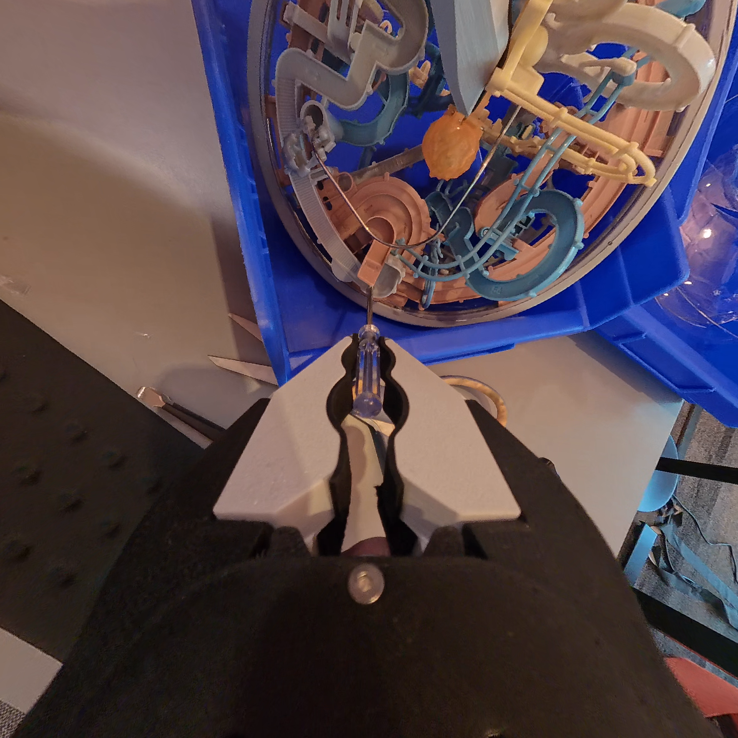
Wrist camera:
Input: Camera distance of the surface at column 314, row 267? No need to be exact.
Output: Close to 19 centimeters.
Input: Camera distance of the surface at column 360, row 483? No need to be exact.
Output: Close to 20 centimeters.
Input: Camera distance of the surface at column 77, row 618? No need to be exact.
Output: Close to 14 centimeters.
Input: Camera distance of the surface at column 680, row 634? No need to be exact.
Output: Close to 94 centimeters.
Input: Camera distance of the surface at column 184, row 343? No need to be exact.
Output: Close to 19 centimeters.
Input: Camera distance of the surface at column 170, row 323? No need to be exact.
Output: Close to 19 centimeters.
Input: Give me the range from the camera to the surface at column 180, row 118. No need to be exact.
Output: Roughly 20 centimeters.
